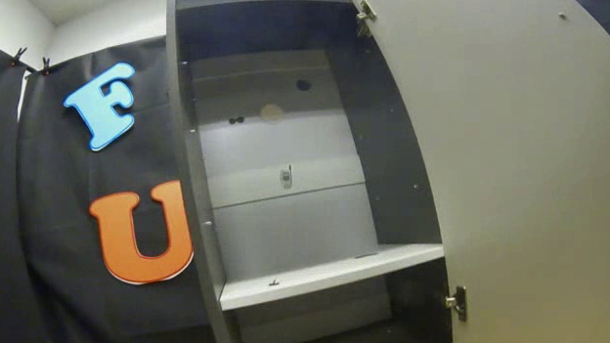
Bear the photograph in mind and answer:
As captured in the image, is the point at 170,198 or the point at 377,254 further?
the point at 170,198

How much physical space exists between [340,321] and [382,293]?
0.388 feet

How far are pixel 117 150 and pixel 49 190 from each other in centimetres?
25.6

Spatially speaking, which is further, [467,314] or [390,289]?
[390,289]

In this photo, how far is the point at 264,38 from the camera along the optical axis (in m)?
0.680

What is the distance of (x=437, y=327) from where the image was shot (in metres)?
0.426

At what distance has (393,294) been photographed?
0.590 meters

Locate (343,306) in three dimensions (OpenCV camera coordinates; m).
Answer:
(0.085, 0.316, 0.592)

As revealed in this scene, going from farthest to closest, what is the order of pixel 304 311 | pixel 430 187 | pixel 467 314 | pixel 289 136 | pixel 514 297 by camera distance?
1. pixel 289 136
2. pixel 304 311
3. pixel 430 187
4. pixel 467 314
5. pixel 514 297

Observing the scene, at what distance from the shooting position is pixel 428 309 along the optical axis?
45.9cm

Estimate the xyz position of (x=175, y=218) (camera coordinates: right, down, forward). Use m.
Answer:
(-0.345, 0.131, 0.774)

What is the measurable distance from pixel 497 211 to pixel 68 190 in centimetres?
100.2

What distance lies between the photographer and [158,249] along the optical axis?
73.4cm

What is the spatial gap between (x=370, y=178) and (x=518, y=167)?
0.386 metres

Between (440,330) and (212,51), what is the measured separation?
81.2 centimetres

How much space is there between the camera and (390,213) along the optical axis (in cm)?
59.5

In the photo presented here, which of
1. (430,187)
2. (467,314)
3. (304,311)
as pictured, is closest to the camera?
(467,314)

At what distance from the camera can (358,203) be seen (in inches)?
26.84

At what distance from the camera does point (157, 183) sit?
0.804 meters

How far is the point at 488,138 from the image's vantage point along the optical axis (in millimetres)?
328

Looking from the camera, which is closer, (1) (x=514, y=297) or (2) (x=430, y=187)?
(1) (x=514, y=297)

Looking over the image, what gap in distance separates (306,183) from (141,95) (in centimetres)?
66.0

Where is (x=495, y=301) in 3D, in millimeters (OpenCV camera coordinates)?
(246, 169, 310)
